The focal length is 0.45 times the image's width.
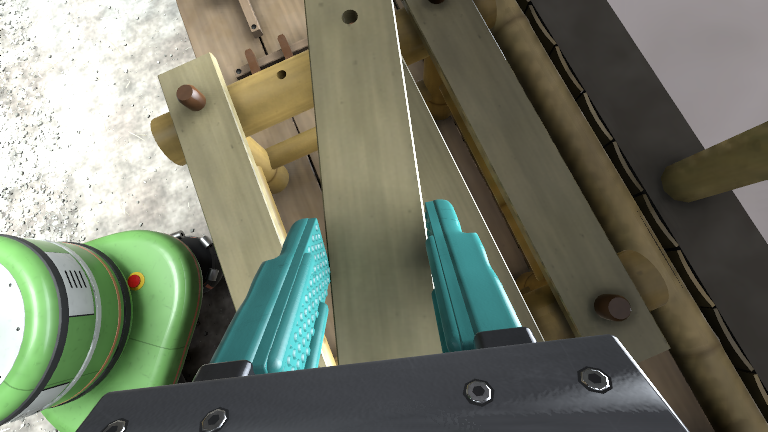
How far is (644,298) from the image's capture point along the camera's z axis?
226mm

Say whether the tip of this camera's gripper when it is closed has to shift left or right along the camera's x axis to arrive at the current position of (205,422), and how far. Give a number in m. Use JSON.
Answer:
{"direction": "left", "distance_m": 0.026}

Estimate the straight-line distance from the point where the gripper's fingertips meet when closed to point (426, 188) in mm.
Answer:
96

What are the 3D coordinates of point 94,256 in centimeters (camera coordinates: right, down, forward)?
(-71.4, 10.0, 89.1)

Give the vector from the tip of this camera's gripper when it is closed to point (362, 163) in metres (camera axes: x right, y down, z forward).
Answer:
(-0.006, -0.033, 0.009)

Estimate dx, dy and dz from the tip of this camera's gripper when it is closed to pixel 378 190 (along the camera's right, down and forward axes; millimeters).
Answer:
(1, -21, 6)

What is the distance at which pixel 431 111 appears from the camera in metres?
0.42

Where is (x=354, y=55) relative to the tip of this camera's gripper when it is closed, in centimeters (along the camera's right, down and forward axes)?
(-1.1, -8.6, 1.9)

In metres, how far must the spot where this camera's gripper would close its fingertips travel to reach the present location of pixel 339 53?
0.09

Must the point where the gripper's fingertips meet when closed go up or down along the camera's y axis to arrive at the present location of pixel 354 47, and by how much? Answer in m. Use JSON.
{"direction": "up", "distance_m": 0.090}

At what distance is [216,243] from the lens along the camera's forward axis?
24.5 cm

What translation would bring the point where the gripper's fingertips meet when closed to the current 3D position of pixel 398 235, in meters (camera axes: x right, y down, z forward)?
(0.010, -0.001, 0.002)

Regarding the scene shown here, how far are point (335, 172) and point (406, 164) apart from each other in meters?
0.03

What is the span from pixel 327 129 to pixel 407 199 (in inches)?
1.96

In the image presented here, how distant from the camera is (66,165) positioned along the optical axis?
131.4 cm

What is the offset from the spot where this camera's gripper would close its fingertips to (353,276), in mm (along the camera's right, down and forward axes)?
(-9, 16, 0)

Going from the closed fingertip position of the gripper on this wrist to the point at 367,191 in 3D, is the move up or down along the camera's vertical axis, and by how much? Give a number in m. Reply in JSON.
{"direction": "up", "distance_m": 0.020}

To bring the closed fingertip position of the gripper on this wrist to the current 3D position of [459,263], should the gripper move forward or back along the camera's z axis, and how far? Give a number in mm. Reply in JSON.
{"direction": "back", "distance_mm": 50}

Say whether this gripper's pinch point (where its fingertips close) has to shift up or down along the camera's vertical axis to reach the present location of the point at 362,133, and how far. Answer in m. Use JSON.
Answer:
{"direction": "up", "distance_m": 0.047}

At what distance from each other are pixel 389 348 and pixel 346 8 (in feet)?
0.53
